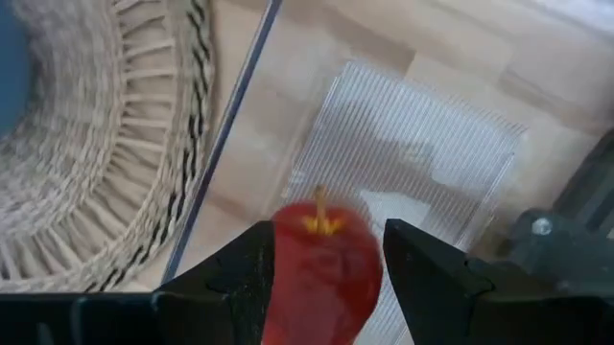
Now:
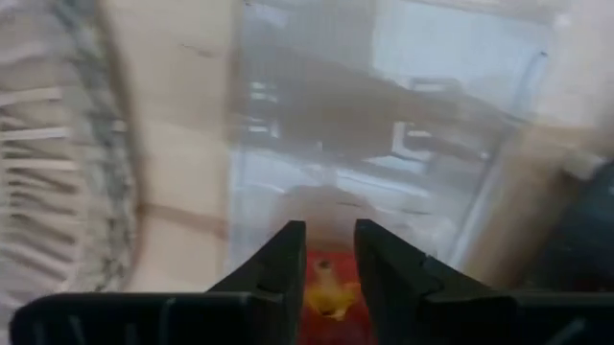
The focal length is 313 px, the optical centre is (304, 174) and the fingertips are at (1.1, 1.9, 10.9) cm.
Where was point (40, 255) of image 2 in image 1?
[106, 214]
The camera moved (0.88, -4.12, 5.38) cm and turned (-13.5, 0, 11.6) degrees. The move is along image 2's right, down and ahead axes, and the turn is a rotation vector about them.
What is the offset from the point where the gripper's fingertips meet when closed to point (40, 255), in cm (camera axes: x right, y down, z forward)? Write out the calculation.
In image 1: (106, 214)
Lens distortion: small
Without the rotation = (106, 214) rotated by (13.5, 0, -11.6) degrees = (114, 179)
Shift in y = 179 - 255 = -76 px
Pixels from centre = 179 - 174 = 5 px
Depth = (focal length × move down - pixels from centre × move ahead) / shift = (313 × (-4.12) - 5 × 5.38) / (-76) = (-1289.56 - 26.9) / (-76) = -1316.46 / (-76) = 17.3 cm
Right of the camera ≈ -14.8 cm
Down from the camera ≈ 4.6 cm
Offset = (right, down, depth) - fingertips = (-14.8, 4.6, 17.3) - (1.1, 1.9, 10.9) = (-15.9, 2.7, 6.4) cm
Is that point where the fingertips would close? no
